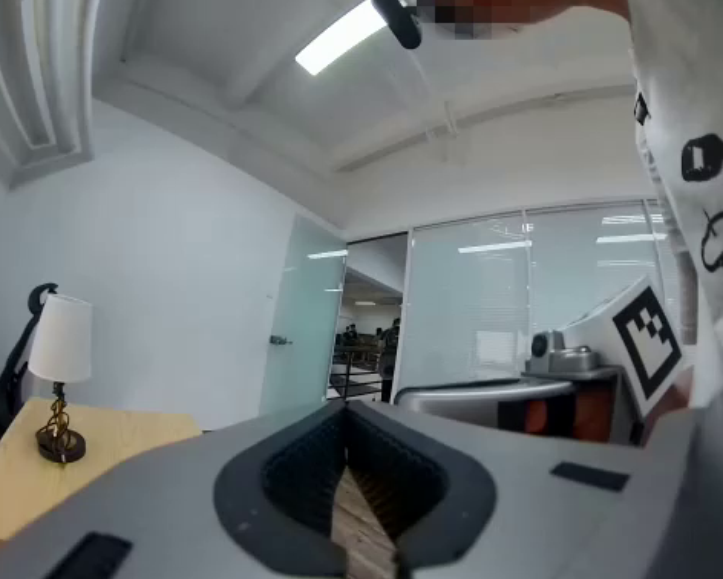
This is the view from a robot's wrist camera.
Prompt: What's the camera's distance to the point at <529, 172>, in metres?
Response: 1.79 metres

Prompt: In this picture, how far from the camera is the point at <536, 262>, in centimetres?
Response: 166 centimetres

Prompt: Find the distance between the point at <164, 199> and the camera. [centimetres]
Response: 137 centimetres

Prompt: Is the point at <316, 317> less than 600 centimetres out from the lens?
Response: Yep

